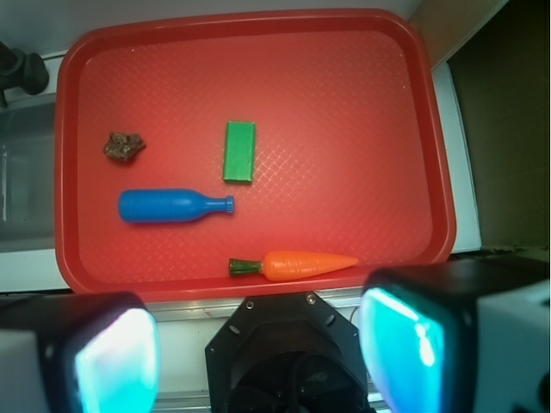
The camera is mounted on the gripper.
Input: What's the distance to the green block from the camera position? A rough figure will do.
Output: Estimated at 11 inches.
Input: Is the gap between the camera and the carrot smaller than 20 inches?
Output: yes
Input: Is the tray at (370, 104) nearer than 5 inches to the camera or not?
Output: no
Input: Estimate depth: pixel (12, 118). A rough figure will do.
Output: 12 inches.
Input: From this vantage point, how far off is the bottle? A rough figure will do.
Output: The bottle sits about 10 inches away.
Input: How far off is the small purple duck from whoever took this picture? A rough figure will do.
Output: This image doesn't seem to have a small purple duck in it.
